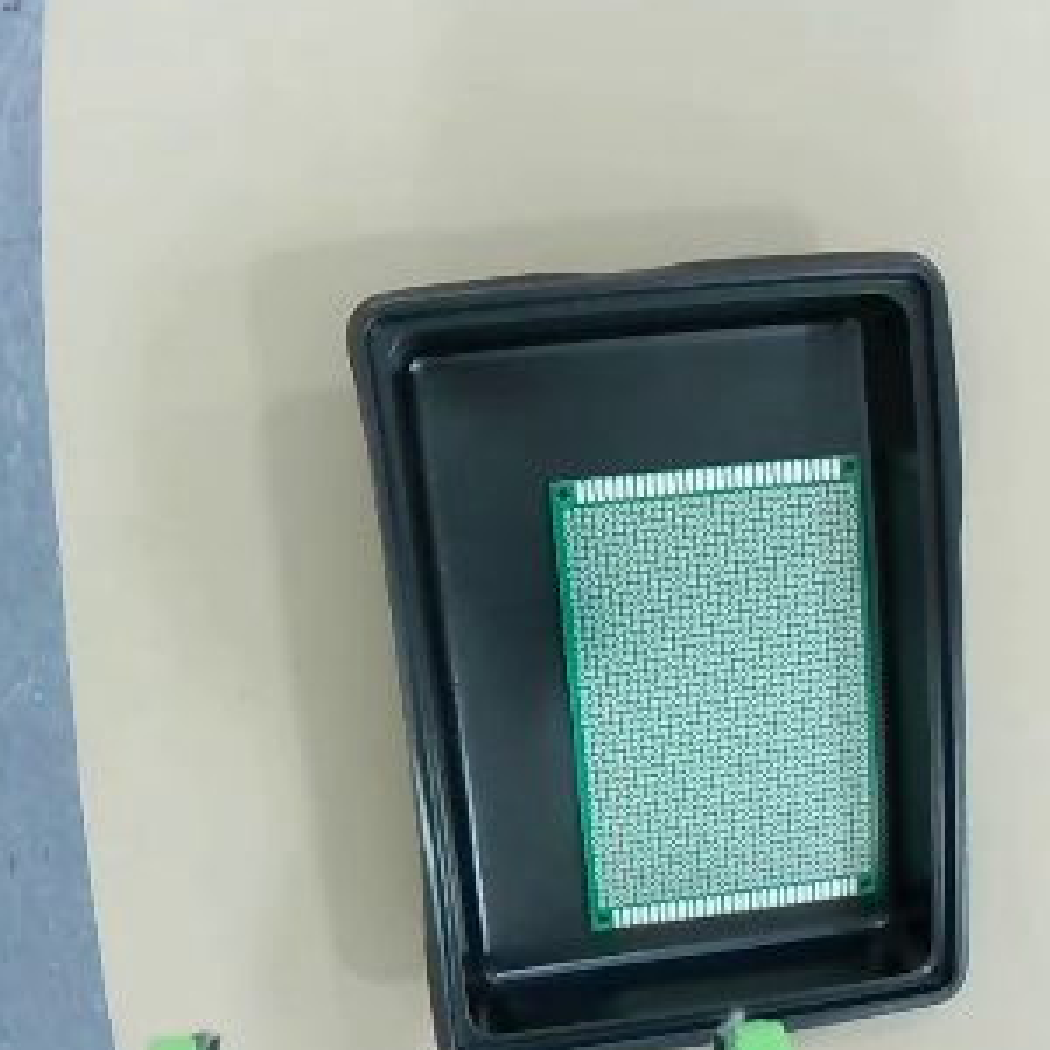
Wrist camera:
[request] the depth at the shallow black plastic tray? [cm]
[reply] 29.8
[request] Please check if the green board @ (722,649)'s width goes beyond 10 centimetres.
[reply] No.
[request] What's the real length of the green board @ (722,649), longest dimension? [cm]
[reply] 11.9
